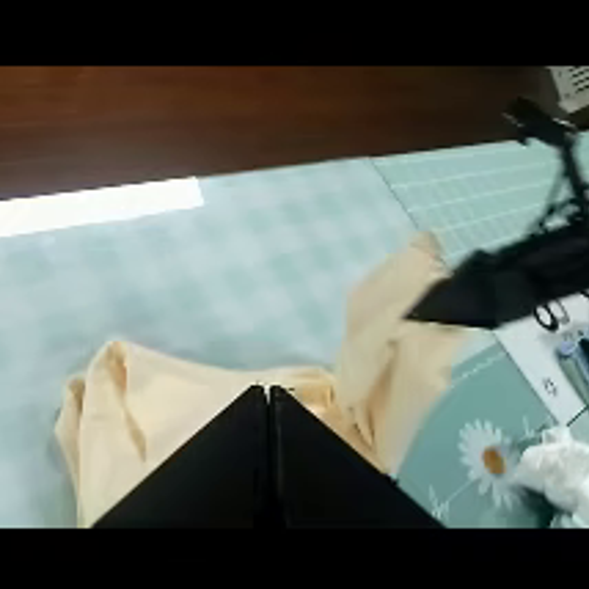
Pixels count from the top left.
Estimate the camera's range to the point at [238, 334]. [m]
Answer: The depth is 0.738 metres.
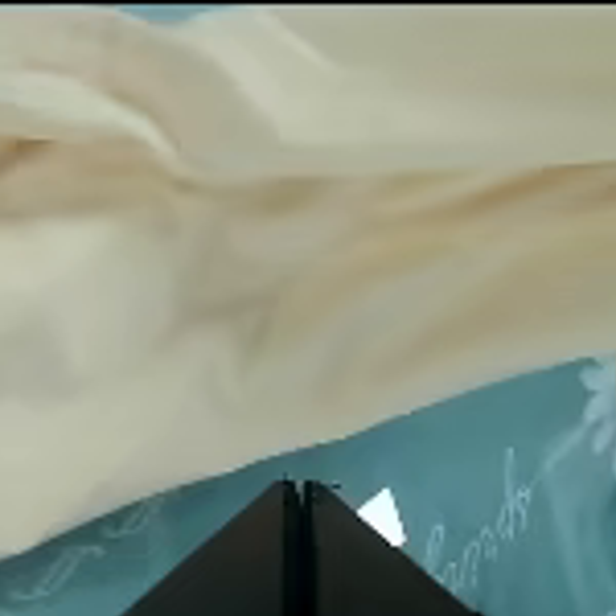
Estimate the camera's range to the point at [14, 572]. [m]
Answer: The depth is 0.289 metres.
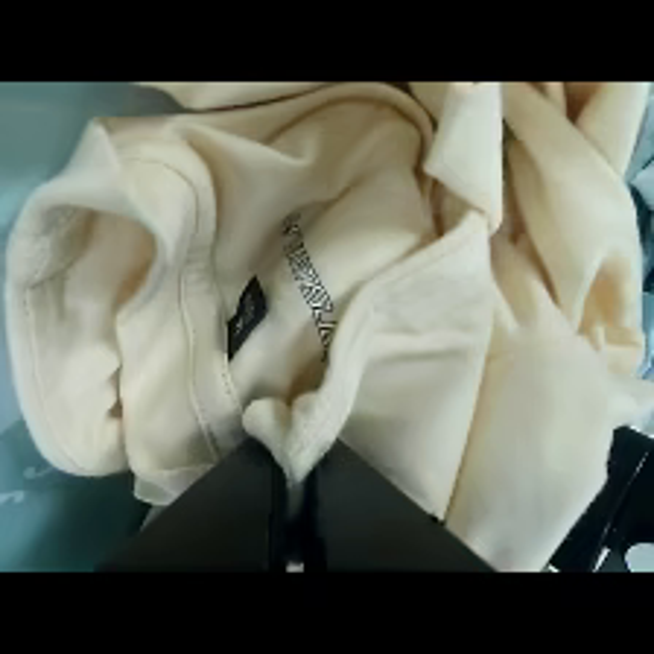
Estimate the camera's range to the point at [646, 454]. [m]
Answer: The depth is 0.489 metres.
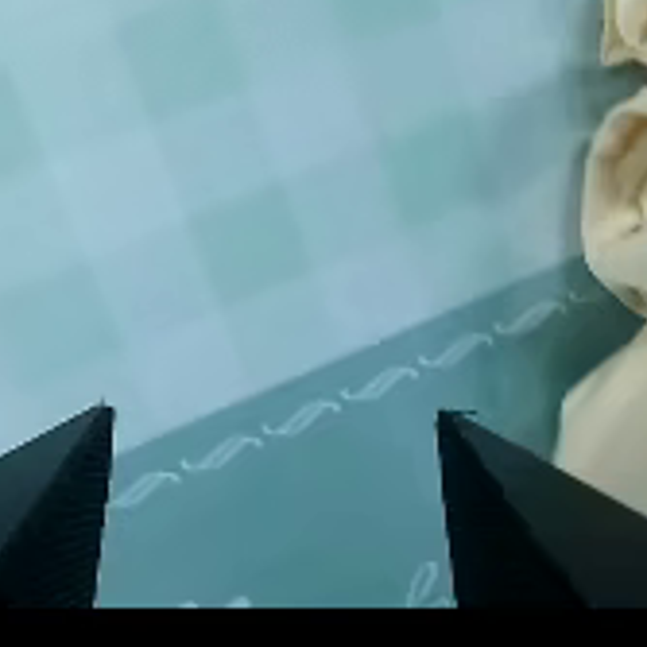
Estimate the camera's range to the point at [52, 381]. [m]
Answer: The depth is 0.348 metres.
